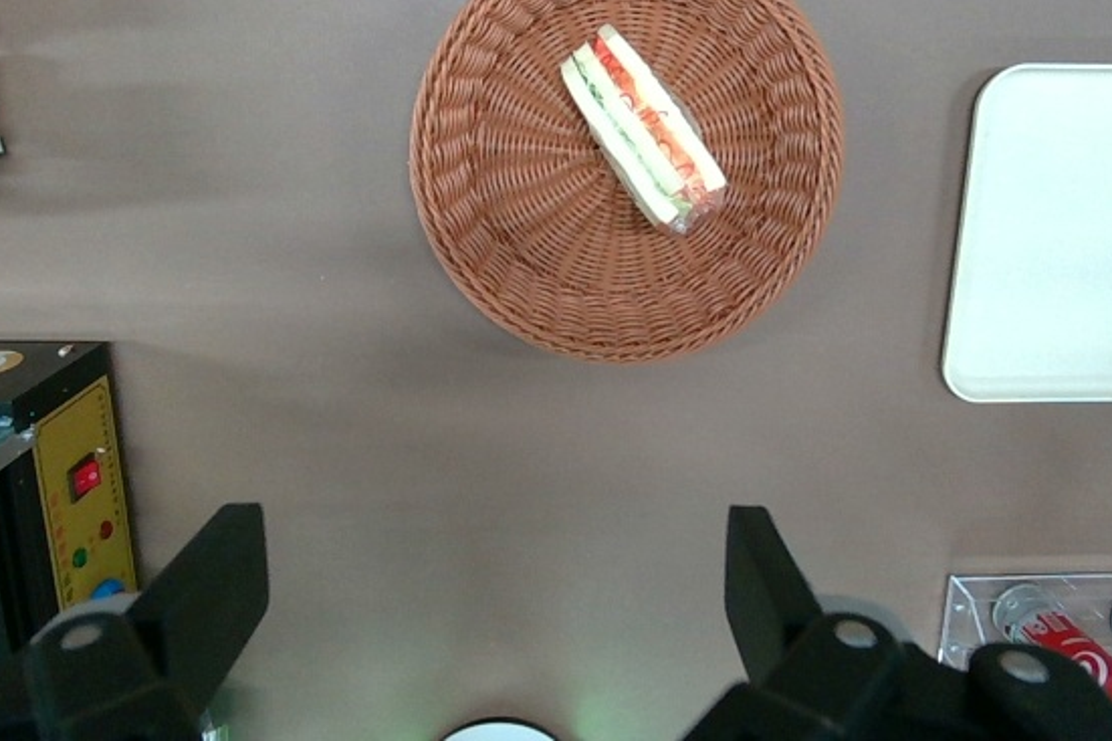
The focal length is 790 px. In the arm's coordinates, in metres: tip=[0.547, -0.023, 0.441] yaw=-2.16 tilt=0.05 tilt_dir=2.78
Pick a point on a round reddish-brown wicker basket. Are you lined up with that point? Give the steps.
Round reddish-brown wicker basket: at (535, 227)
Where the gripper would land: (534, 216)
Offset right in the picture ≈ 0.001 m
Offset up in the picture ≈ -0.009 m
Picture right, in the arm's axes = (cos(yaw), sin(yaw)) = (cos(-2.16), sin(-2.16)) = (-0.556, -0.831)
Picture up, in the arm's axes = (-sin(yaw), cos(yaw)) = (0.831, -0.556)
Move = offset right × picture right + offset up × picture up = 0.001 × (-0.556, -0.831) + (-0.009) × (0.831, -0.556) = (-0.008, 0.004) m
New position = tip + move = (0.547, -0.023) + (-0.008, 0.004) = (0.539, -0.019) m
Length of the move = √((-0.008)² + 0.004²) = 0.009 m
Lined up (within 0.02 m)? 0.009 < 0.02, so yes
